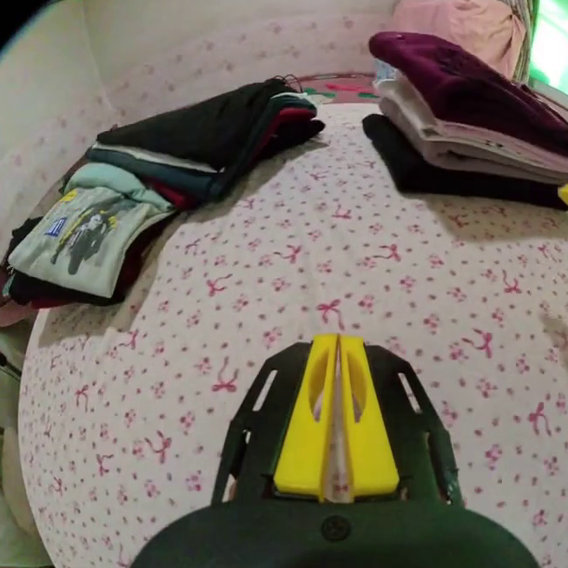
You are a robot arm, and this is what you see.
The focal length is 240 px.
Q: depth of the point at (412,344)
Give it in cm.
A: approximately 20.0cm
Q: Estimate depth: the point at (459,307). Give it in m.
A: approximately 0.211m
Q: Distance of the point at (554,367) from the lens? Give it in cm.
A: approximately 13.9cm
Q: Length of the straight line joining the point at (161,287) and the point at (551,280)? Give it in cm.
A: approximately 53.9cm
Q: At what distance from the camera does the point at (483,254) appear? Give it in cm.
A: approximately 24.5cm
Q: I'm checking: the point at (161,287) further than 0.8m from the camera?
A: no
